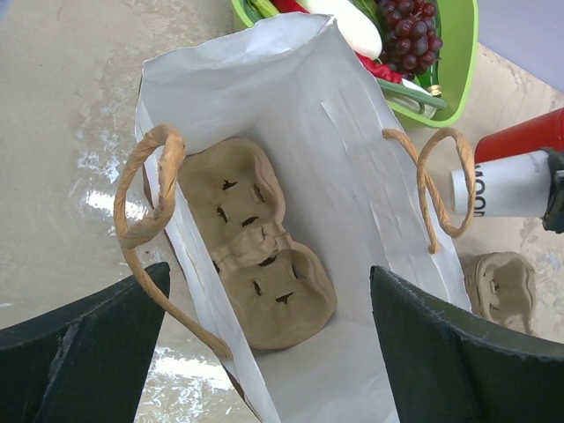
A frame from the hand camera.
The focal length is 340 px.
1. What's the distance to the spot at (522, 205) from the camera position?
Its depth is about 388 millimetres.
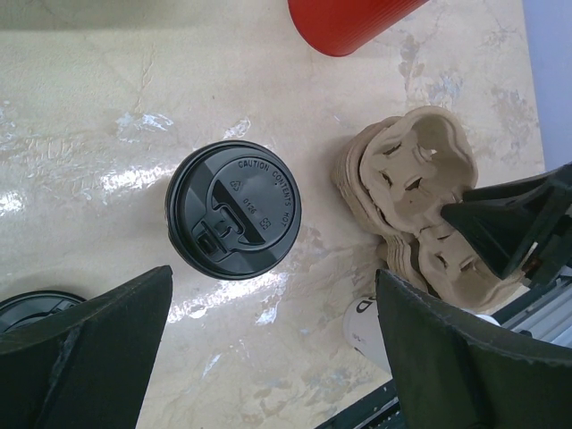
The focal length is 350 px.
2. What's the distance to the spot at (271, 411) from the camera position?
Its depth is about 354 millimetres.
